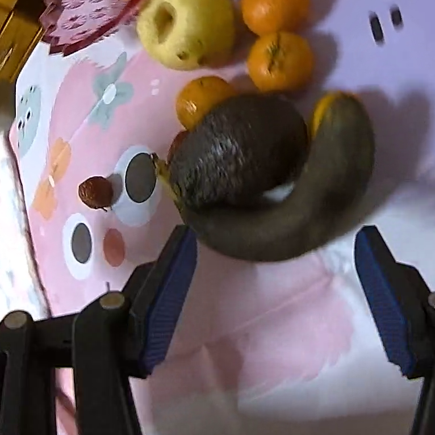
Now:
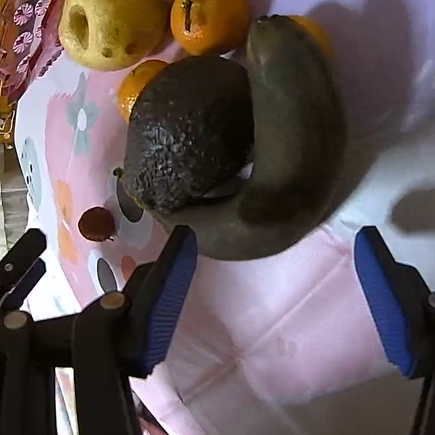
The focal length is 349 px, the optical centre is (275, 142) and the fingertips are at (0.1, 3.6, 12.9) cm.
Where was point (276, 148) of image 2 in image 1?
[317, 185]
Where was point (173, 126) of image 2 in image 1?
[245, 144]
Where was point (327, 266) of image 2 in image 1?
[309, 282]
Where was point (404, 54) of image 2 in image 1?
[417, 147]
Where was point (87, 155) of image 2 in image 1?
[105, 128]
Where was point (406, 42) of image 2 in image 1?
[421, 139]
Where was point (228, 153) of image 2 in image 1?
[272, 175]
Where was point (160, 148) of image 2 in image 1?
[226, 155]
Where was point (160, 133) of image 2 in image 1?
[233, 145]
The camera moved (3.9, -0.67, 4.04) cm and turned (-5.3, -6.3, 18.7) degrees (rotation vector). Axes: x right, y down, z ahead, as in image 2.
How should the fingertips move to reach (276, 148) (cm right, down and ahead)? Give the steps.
Match in image 1: (317, 185)
Lens distortion: small
With the camera's turn undone = (317, 185) rotated by (5.3, 6.3, -18.7) degrees = (362, 131)
Shift in x = 362 - 276 = 86 px
Pixels from centre = 362 - 275 = 87 px
Depth = (focal length × move right - pixels from centre × move ahead) / shift = (349 × 3.9 - 87 × 4.04) / 86 = (1361.1 - 351.48) / 86 = 1009.62 / 86 = 11.7 cm
Right of the camera = (x - centre x) × depth / focal length = (276 - 275) × 11.7 / 349 = 0.0 cm
Down from the camera = (y - centre y) × depth / focal length = (148 - 142) × 11.7 / 349 = 0.2 cm
From the fingertips = (right, down, depth) - fingertips = (0.0, 0.2, 11.7) - (0.1, 3.6, 12.9) = (-0.1, -3.4, -1.2) cm
Between the fingers? no
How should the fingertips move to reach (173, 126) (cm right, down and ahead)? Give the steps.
Match in image 1: (245, 144)
Lens distortion: small
With the camera's turn undone = (245, 144) rotated by (5.3, 6.3, -18.7) degrees = (280, 116)
Shift in x = 280 - 173 = 107 px
Pixels from centre = 280 - 275 = 5 px
Depth = (focal length × move right - pixels from centre × move ahead) / shift = (349 × 3.9 - 5 × 4.04) / 107 = (1361.1 - 20.2) / 107 = 1340.9 / 107 = 12.5 cm
Right of the camera = (x - centre x) × depth / focal length = (173 - 275) × 12.5 / 349 = -3.7 cm
Down from the camera = (y - centre y) × depth / focal length = (126 - 142) × 12.5 / 349 = -0.6 cm
From the fingertips = (right, down, depth) - fingertips = (-3.7, -0.6, 12.5) - (0.1, 3.6, 12.9) = (-3.8, -4.2, -0.4) cm
Between the fingers? no
